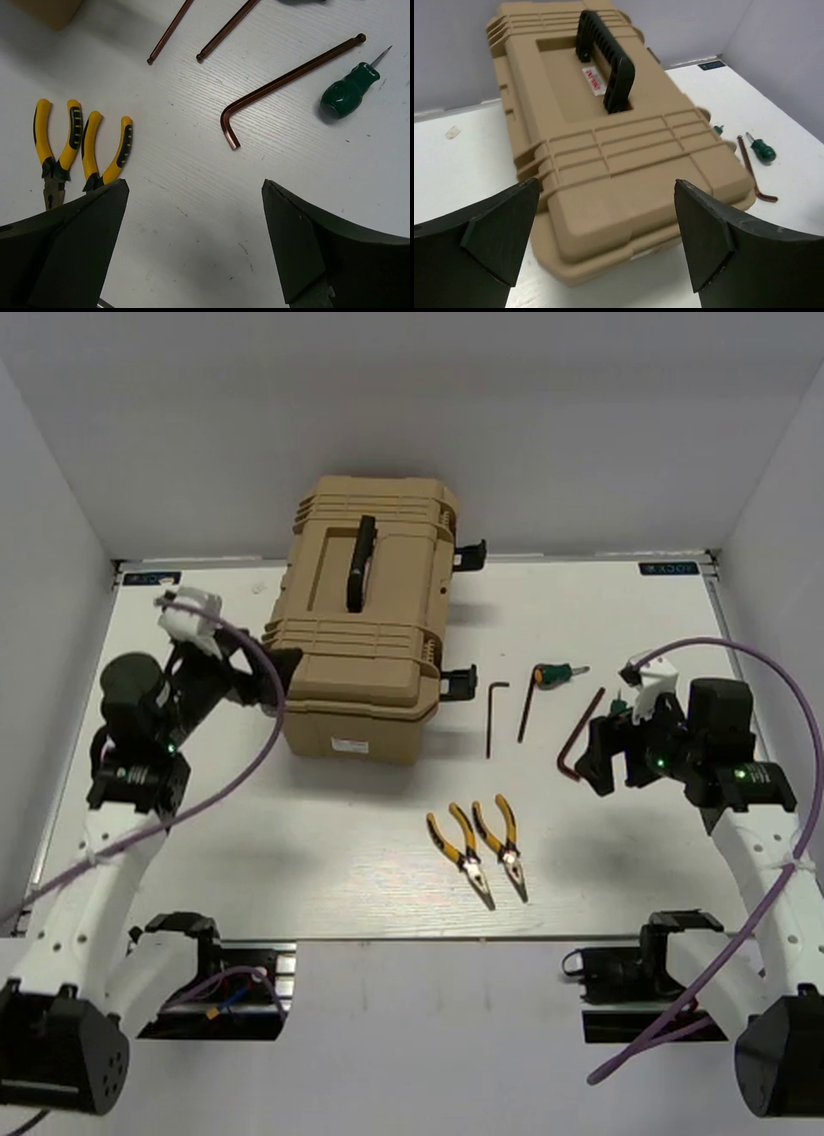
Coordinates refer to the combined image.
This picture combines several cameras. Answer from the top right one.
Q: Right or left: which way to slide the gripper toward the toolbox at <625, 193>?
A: right
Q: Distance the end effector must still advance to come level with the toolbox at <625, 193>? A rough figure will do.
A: 35 mm
